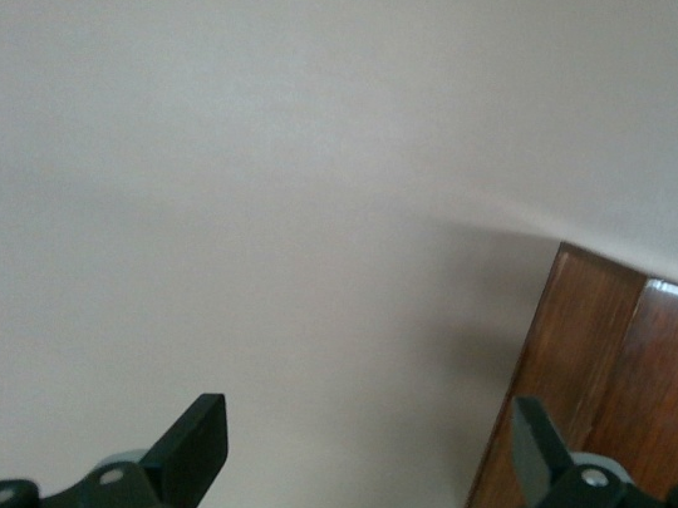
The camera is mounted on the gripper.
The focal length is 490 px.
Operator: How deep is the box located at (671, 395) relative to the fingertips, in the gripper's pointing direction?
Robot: Approx. 15.9 cm.
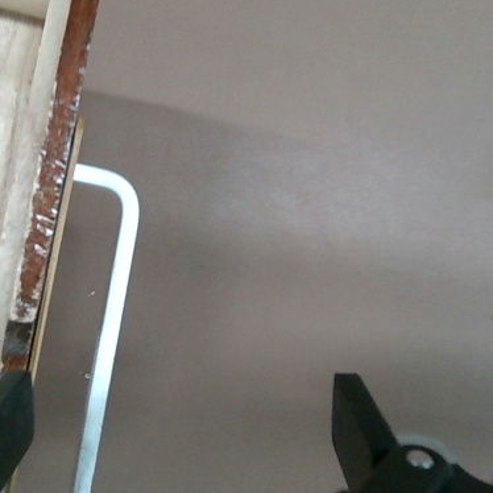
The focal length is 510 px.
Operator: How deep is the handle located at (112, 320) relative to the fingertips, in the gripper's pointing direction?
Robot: Approx. 18.0 cm.
